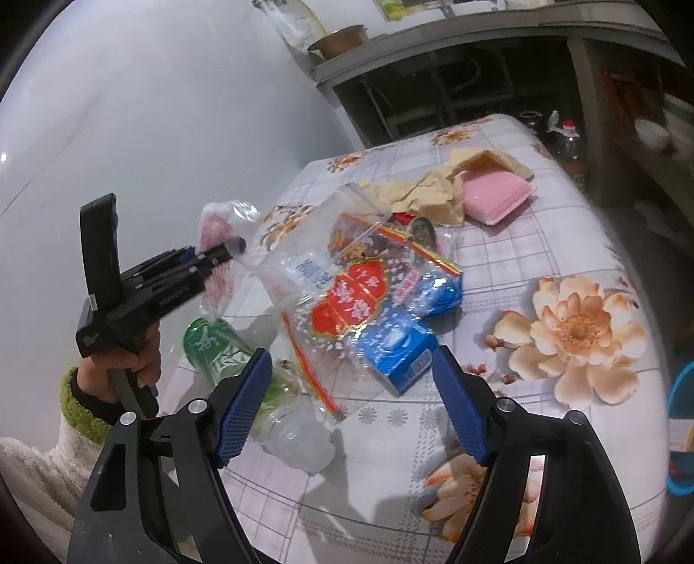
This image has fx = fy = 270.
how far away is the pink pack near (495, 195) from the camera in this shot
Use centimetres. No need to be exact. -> Looks like 25 centimetres.
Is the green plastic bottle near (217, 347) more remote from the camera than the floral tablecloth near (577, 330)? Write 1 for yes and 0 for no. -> 1
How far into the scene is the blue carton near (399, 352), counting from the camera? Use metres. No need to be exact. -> Roughly 0.18 metres.
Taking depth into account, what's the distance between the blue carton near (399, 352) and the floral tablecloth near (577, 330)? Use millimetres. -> Roughly 139 millimetres.
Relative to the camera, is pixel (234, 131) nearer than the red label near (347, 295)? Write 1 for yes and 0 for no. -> 0
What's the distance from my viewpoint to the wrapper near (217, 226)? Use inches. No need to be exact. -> It's roughly 8 inches from the lens.
